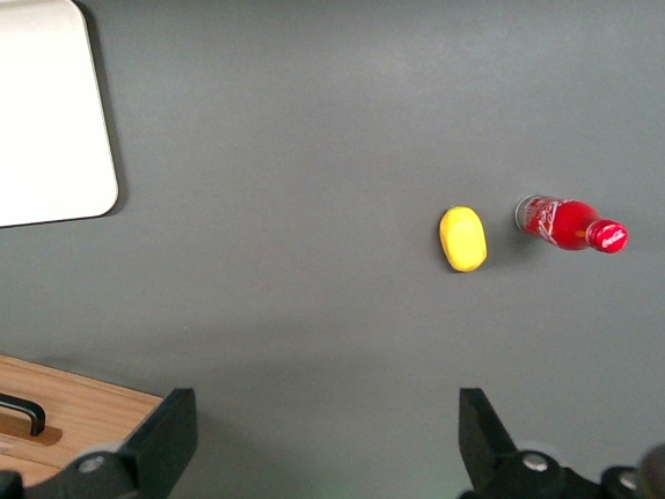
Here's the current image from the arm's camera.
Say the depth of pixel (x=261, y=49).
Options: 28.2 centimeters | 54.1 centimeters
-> 54.1 centimeters
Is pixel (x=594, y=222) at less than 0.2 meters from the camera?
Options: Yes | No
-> No
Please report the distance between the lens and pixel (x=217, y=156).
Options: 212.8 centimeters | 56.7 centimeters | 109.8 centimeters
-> 56.7 centimeters
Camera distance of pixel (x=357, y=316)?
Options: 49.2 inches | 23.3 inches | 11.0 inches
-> 23.3 inches
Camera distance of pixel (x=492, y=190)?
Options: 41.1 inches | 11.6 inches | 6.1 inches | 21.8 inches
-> 21.8 inches
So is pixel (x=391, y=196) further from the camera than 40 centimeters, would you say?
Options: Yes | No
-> Yes
